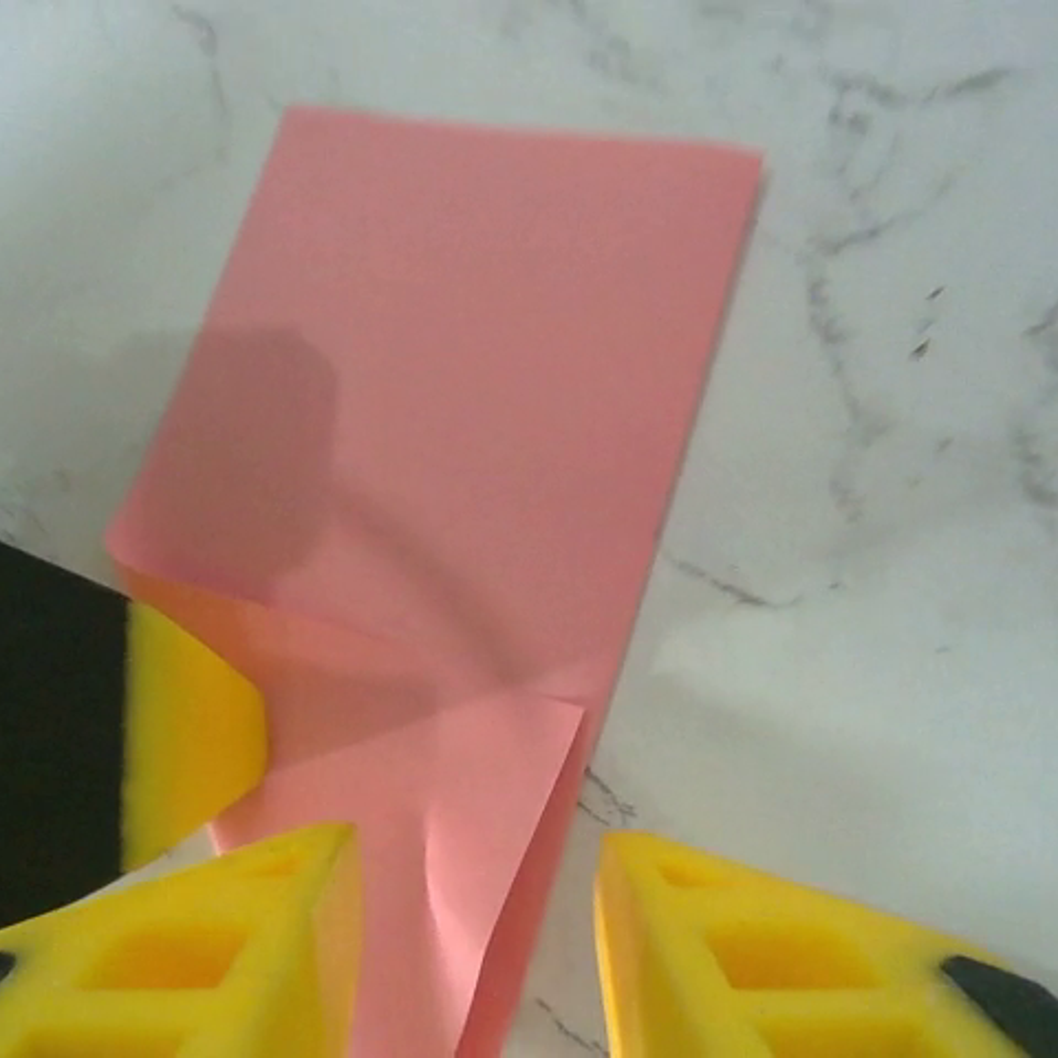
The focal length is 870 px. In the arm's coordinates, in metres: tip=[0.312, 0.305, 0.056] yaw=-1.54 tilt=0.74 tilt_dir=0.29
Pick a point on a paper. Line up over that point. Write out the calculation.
Paper: pixel (400, 494)
Going straight down, the gripper lands at: (548, 846)
Gap right in the image ≈ -0.025 m
Gap up in the image ≈ 0.059 m
Image right, in the arm's axes = (cos(yaw), sin(yaw)) = (cos(-1.54), sin(-1.54)) = (0.031, -1.000)
Image up, in the arm's axes = (-sin(yaw), cos(yaw)) = (1.000, 0.031)
Move = gap right × image right + gap up × image up = -0.025 × (0.031, -1.000) + 0.059 × (1.000, 0.031) = (0.058, 0.027) m
Goal = tip + move = (0.312, 0.305) + (0.058, 0.027) = (0.370, 0.332) m
Distance to move = √(0.058² + 0.027²) = 0.064 m
Lined up to begin with (within 0.02 m)? 0.064 ≥ 0.02, so no
